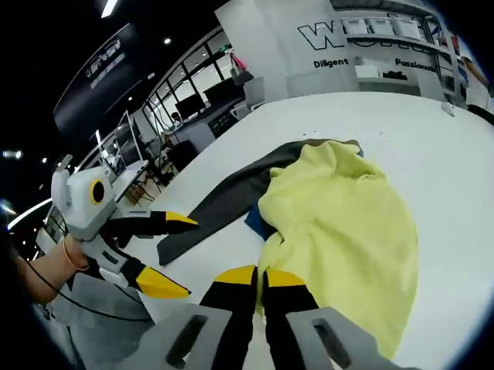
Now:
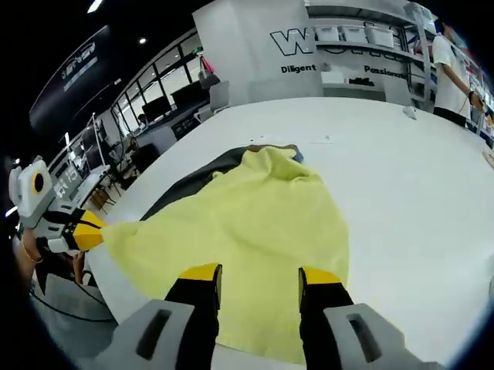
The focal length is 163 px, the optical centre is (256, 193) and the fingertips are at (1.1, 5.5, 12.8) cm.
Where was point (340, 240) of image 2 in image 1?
[411, 239]
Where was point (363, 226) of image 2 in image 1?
[427, 225]
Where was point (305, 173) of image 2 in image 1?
[371, 171]
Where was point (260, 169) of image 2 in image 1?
[323, 164]
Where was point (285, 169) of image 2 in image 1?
[351, 166]
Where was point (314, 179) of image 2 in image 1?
[379, 177]
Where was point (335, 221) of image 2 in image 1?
[405, 220]
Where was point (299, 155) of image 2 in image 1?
[361, 151]
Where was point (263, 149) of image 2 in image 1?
[325, 143]
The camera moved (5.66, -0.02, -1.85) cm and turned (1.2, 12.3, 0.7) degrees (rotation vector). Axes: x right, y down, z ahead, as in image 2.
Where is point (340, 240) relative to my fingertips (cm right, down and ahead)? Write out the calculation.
In image 1: (411, 239)
Lens distortion: too large to triangulate
Depth ≈ 18.9 cm
Right of the camera ≈ 11.0 cm
Down from the camera ≈ 6.1 cm
Offset = (right, down, depth) - fingertips = (11.0, 6.1, 18.9) - (1.1, 5.5, 12.8) = (9.9, 0.6, 6.1) cm
If I closed now, would that point be between the fingertips? no
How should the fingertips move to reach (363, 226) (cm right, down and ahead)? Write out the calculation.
In image 1: (427, 225)
Lens distortion: too large to triangulate
Depth ≈ 20.0 cm
Right of the camera ≈ 15.7 cm
Down from the camera ≈ 4.8 cm
Offset = (right, down, depth) - fingertips = (15.7, 4.8, 20.0) - (1.1, 5.5, 12.8) = (14.6, -0.7, 7.2) cm
If I closed now, would that point be between the fingertips? no
